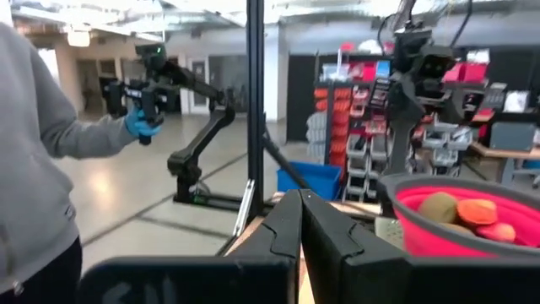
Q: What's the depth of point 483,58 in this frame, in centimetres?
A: Approximately 385.3 centimetres
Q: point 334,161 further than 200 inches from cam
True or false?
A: False
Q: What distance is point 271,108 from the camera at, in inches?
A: Approximately 206.9 inches
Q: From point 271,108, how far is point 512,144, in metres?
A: Approximately 3.894 metres
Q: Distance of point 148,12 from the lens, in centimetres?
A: Approximately 495.7 centimetres
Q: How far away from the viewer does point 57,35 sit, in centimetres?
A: Approximately 451.1 centimetres
